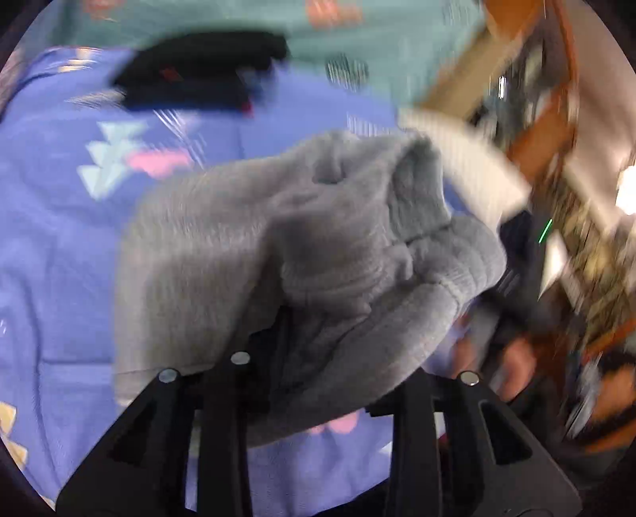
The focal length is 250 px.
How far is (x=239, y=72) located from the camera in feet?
0.915

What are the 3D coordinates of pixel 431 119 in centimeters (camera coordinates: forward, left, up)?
(62.9, -36.0, 42.2)

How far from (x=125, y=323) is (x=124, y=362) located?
0.030m

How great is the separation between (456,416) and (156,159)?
359 millimetres

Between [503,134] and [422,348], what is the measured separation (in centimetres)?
233.0

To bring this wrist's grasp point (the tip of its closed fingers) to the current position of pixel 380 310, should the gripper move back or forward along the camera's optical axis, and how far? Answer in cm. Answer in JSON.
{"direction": "back", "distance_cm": 3.9}

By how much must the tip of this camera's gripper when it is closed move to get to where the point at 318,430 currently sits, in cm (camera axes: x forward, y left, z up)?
(1.7, -0.1, -9.8)

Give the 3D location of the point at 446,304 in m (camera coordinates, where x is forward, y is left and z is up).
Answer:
(0.078, -0.047, -0.019)

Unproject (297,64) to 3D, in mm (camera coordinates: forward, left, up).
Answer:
(528, 55, 523)

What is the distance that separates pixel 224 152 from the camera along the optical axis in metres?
0.302

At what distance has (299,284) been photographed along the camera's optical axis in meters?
0.103

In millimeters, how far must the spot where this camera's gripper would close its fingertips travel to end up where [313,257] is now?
45

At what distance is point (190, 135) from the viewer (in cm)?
29.2

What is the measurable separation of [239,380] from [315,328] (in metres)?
0.041

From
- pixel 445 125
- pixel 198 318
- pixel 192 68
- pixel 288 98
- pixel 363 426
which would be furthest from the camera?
pixel 445 125

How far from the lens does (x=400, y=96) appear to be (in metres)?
0.736

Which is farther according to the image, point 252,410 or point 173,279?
point 173,279

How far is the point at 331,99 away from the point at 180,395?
0.628 meters

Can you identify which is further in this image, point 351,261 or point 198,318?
point 198,318

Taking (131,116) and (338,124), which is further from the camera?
(338,124)

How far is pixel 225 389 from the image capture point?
0.063 meters

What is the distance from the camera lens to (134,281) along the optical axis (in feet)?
0.468

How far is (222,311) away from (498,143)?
7.625 feet

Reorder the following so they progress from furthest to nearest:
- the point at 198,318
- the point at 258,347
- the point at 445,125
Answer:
1. the point at 445,125
2. the point at 198,318
3. the point at 258,347

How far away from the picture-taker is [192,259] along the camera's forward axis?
0.134 metres

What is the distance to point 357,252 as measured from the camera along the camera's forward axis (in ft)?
0.308

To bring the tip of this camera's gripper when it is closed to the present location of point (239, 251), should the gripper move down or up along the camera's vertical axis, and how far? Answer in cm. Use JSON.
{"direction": "up", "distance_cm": 3.6}
